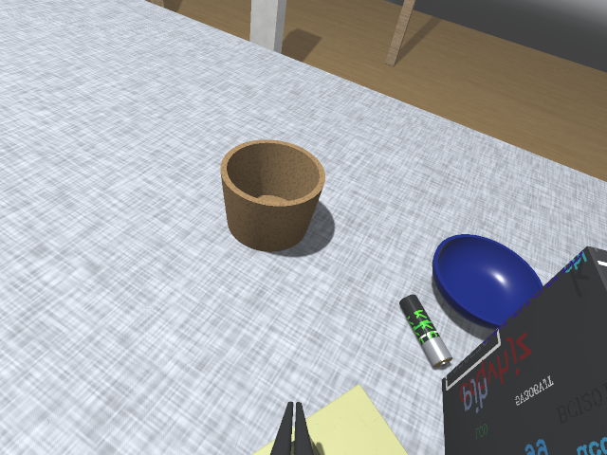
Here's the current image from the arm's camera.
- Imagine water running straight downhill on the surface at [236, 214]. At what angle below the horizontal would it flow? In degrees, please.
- 84 deg
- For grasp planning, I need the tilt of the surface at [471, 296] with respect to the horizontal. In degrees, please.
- 0 deg
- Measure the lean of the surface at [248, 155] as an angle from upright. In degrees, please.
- 5 deg
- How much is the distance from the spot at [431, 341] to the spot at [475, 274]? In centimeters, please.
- 9.2 centimeters
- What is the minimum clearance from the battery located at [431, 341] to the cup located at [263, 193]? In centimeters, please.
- 9.2 centimeters
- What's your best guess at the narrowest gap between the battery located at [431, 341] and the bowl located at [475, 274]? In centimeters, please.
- 1.7 centimeters
